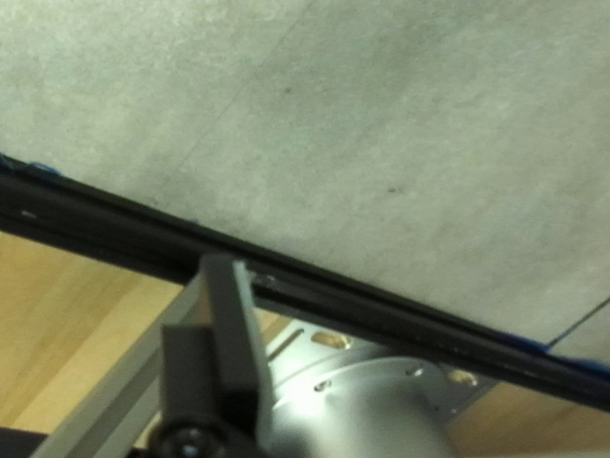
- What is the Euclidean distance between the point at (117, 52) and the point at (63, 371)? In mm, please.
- about 182 mm
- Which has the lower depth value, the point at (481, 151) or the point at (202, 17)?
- the point at (202, 17)
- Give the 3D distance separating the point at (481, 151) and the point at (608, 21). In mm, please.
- about 68 mm
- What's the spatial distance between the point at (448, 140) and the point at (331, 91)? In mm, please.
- about 69 mm
